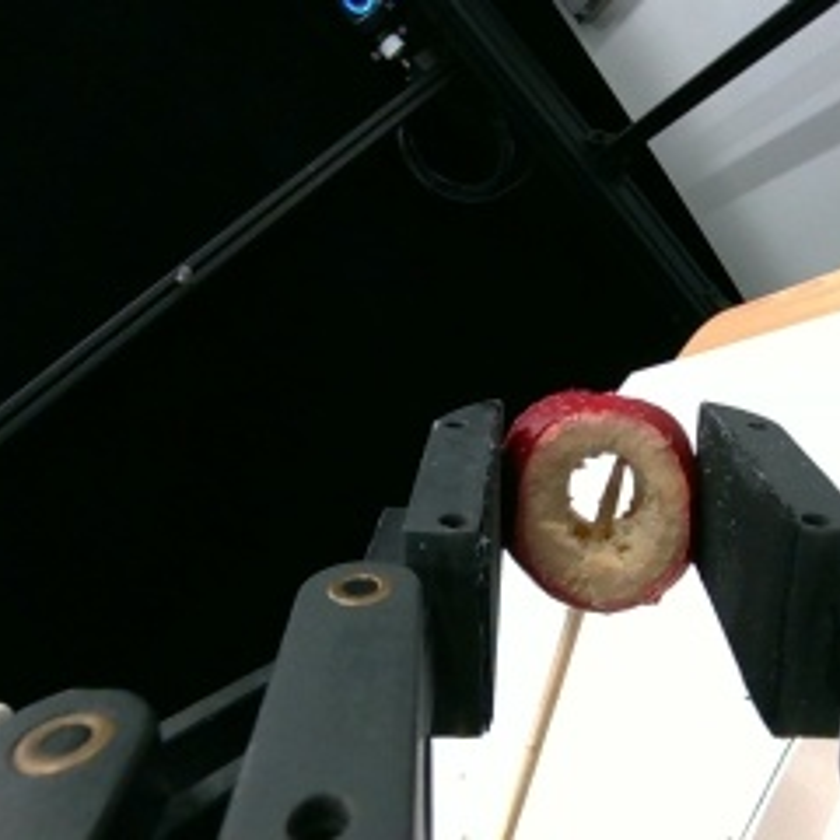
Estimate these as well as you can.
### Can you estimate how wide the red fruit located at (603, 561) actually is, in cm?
Looks like 2.2 cm.

